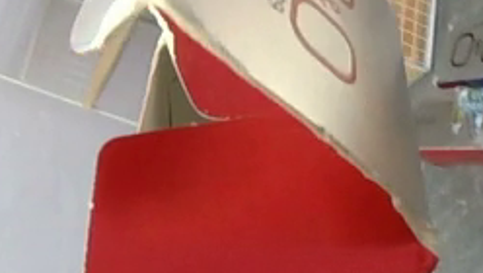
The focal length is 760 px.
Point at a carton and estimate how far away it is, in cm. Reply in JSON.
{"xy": [260, 262], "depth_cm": 8.1}
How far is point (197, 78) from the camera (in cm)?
10.5
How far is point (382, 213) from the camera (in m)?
0.085
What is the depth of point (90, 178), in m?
0.907
